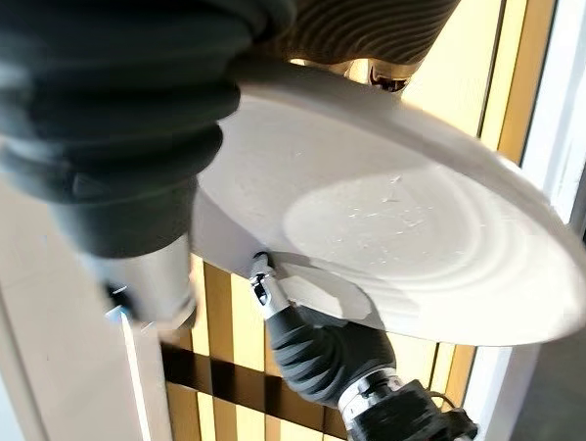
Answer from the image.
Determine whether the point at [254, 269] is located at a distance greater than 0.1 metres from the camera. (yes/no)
yes
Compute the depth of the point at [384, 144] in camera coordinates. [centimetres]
9.8 centimetres from the camera.
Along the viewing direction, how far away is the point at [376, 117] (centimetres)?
Depth: 6.8 centimetres.
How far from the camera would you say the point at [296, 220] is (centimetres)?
Roughly 17.1 centimetres from the viewpoint.
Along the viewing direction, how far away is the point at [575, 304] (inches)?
I'd say 4.1 inches.
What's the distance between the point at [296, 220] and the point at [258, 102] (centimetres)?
They're about 9.4 centimetres apart.
